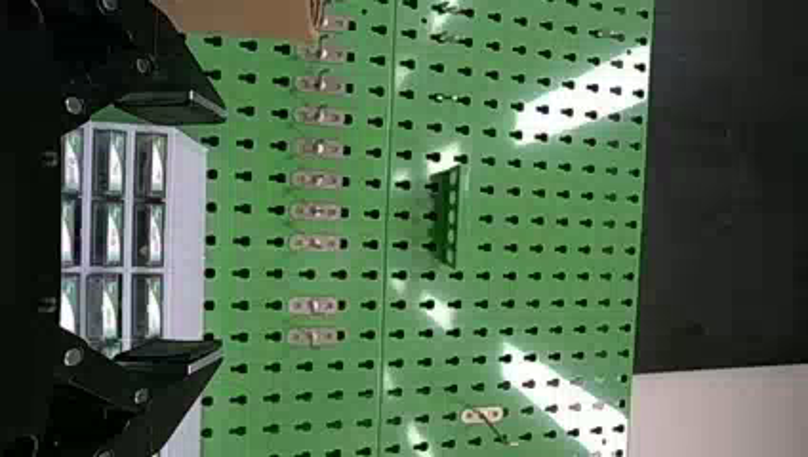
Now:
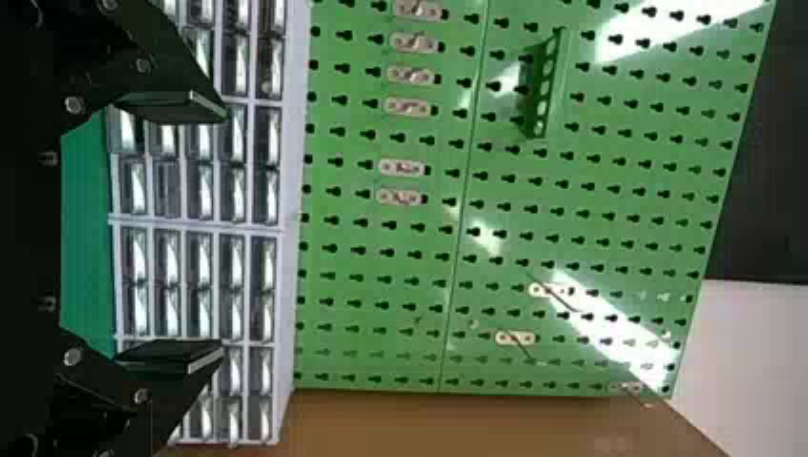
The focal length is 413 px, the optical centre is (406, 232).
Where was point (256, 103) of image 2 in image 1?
[132, 272]
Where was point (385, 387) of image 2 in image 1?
out of view
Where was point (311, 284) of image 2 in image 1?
[218, 445]
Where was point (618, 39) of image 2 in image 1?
[517, 162]
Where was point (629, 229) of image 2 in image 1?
[553, 341]
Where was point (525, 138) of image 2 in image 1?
[439, 263]
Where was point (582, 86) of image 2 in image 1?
[489, 208]
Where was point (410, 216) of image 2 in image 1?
[327, 354]
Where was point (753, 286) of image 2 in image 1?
[680, 374]
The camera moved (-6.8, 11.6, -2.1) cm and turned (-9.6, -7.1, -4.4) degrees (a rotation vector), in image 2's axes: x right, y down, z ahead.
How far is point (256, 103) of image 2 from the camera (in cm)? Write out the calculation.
Same point in image 1: (132, 272)
Lens distortion: small
Corrected for the turn = (132, 272) rotated by (9.6, 7.1, 4.4) degrees = (201, 184)
Parallax in y = 184 - 103 = 81 px
Pixels from centre = 184 - 232 = -48 px
Depth = (focal length · move down - pixels from centre · move ahead) / parallax = (413 · 11.6 - (-48) · (-2.1)) / 81 = (4790.8 - 100.8) / 81 = 4690 / 81 = 57.9 cm
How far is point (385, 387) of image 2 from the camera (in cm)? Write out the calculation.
Same point in image 1: out of view, so can't triangulate
Depth ≈ 87.0 cm
